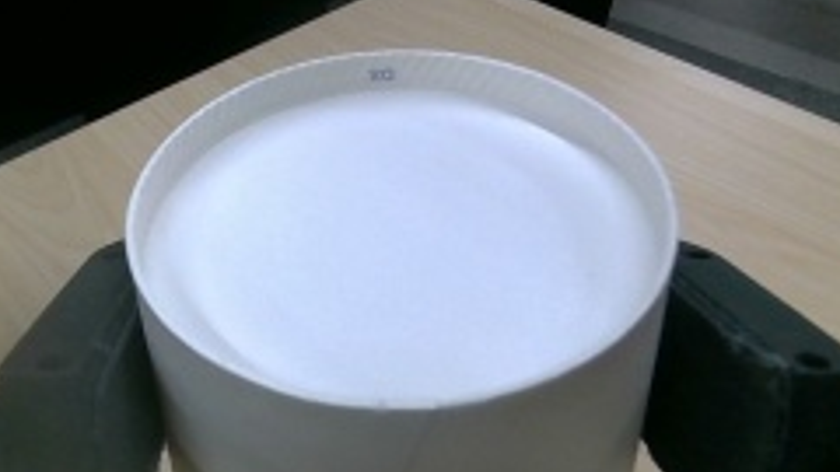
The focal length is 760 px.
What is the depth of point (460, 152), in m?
0.09
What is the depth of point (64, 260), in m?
0.39
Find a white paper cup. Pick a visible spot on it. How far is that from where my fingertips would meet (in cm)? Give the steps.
Where the fingertips would meet: at (391, 281), depth ≈ 11.2 cm
White paper cup: at (400, 218), depth ≈ 8.1 cm
Forward = object depth - fingertip depth = 8.1 - 11.2 = -3.1 cm
Right of the fingertips ≈ -0.1 cm
Down from the fingertips ≈ -0.8 cm
Distance = sqrt(forward^2 + right^2 + down^2) = sqrt((-3.1)^2 + (-0.1)^2 + (-0.8)^2) = 3.2 cm
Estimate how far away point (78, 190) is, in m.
0.44
